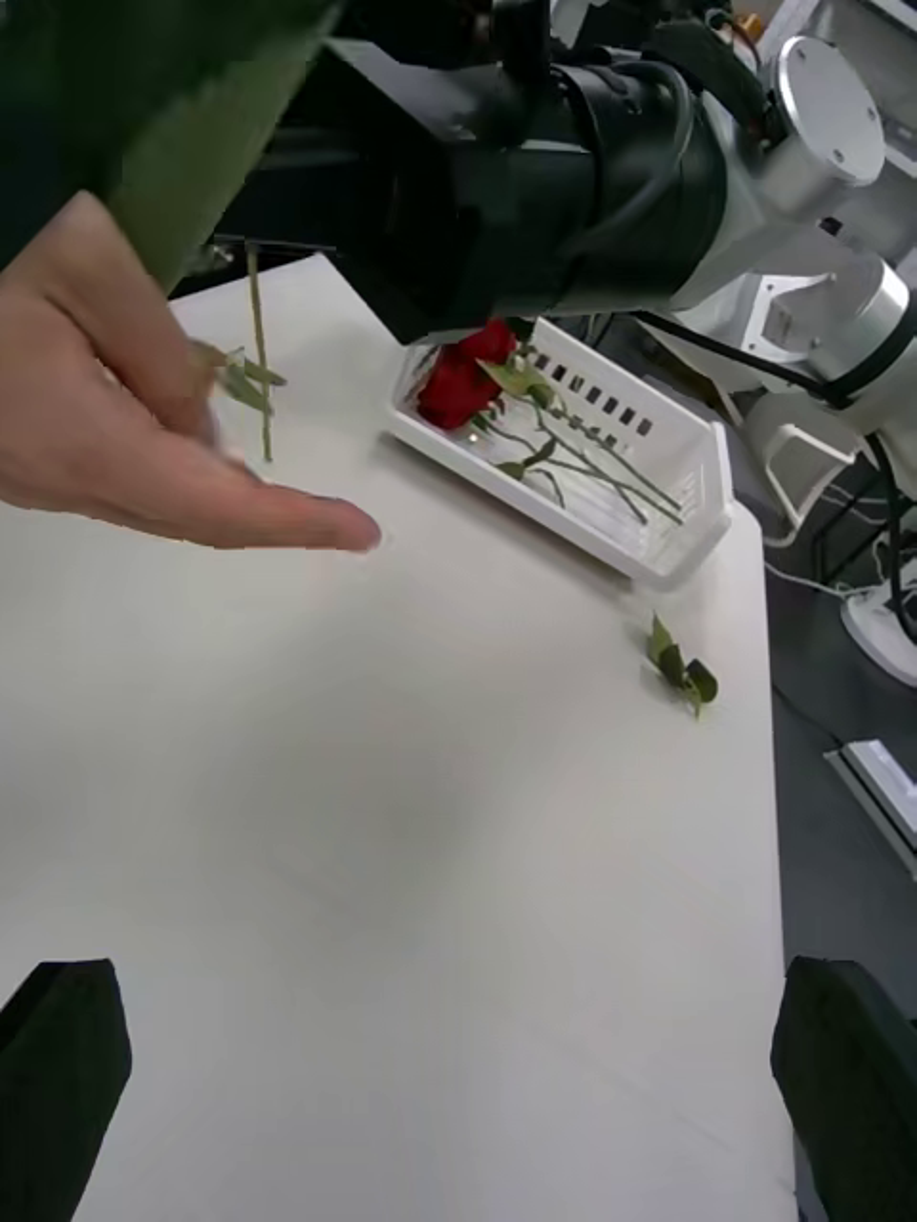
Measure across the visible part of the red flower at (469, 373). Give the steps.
Physical size ≈ 7.2 cm
Opposite edges: (437, 358), (498, 388)
Size in the image = √((498 − 437)² + (388 − 358)²) = 68 px
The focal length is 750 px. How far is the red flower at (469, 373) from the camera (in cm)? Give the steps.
Distance = focal length × physical size / size in the image = 750 × 7.2 / 68 = 79.4 cm
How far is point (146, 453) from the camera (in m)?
0.190
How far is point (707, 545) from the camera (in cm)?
73.2
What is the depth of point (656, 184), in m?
0.264
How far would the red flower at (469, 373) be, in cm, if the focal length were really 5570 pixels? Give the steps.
Distance = focal length × physical size / size in the image = 5570 × 7.2 / 68 = 589.8 cm
